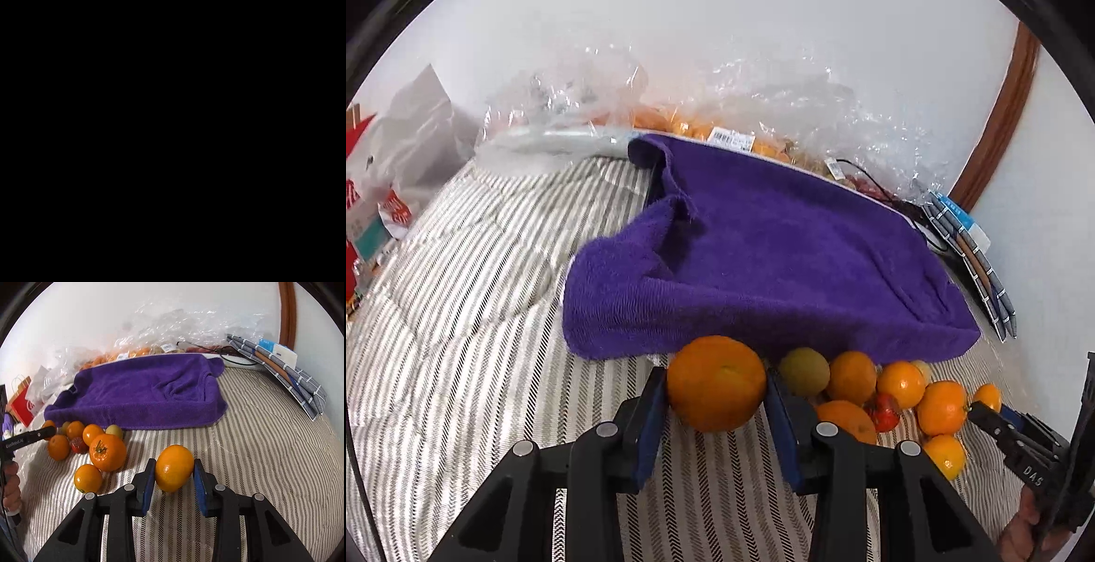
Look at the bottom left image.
Prompt: Roughly how far is the red tomato @ (78, 445) from the smaller orange @ (175, 467) in the actual scene, in mm?
Response: 139 mm.

Prompt: how far away is the striped bedcover @ (268, 443) from the camera in this shot
Measure in mm.
Response: 142 mm.

Prompt: Work out how far the striped bedcover @ (268, 443) is from the spot at pixel (183, 512). Measure in mm.
Response: 135 mm.

Prompt: Which is the more faraway one, the spot at pixel (178, 495) or the red tomato @ (78, 445)?
Response: The red tomato @ (78, 445).

Prompt: Estimate the camera's range to the smaller orange @ (175, 467). Measure in mm.
Response: 99 mm.

